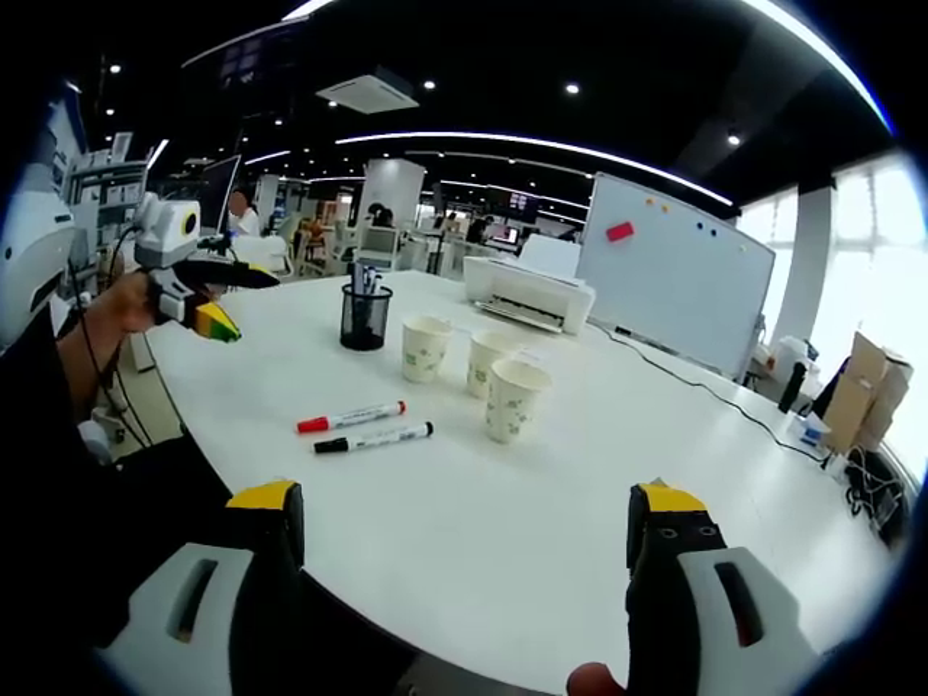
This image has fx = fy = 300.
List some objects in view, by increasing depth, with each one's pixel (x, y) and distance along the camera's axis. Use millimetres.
- white paper cup: [515, 386]; 318 mm
- black marker: [425, 429]; 330 mm
- red marker: [364, 415]; 331 mm
- white paper cup: [487, 347]; 405 mm
- white paper cup: [425, 338]; 409 mm
- black mesh pen holder: [364, 316]; 479 mm
- white printer: [514, 290]; 947 mm
- whiteboard: [667, 271]; 1003 mm
- red whiteboard eraser: [619, 232]; 1042 mm
- black computer monitor: [505, 203]; 3132 mm
- white office chair: [379, 247]; 3313 mm
- white office chair: [413, 253]; 3800 mm
- white office chair: [331, 266]; 4103 mm

